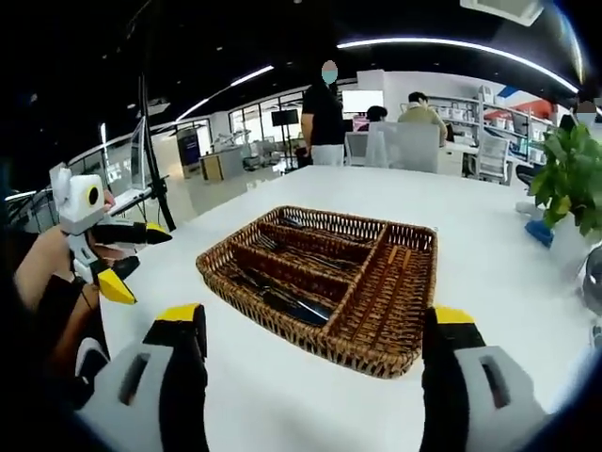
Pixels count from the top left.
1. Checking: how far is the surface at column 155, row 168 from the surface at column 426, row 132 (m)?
I get 1.311 meters.
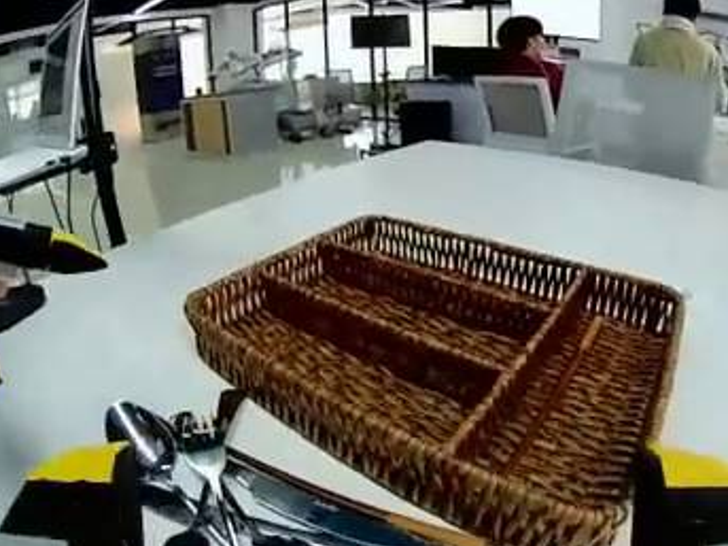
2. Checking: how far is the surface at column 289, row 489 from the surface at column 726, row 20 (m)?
I get 4.907 meters.
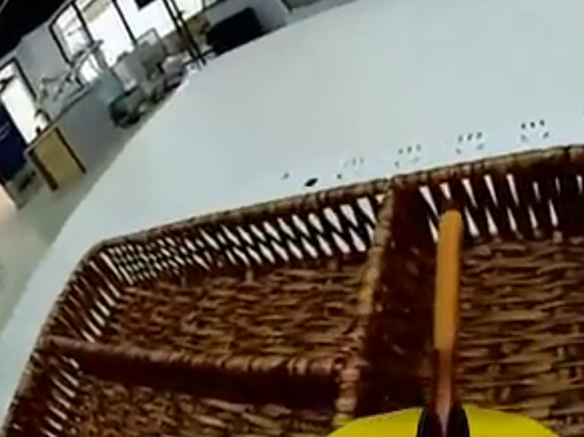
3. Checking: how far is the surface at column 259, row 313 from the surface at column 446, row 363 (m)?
I get 0.130 meters.
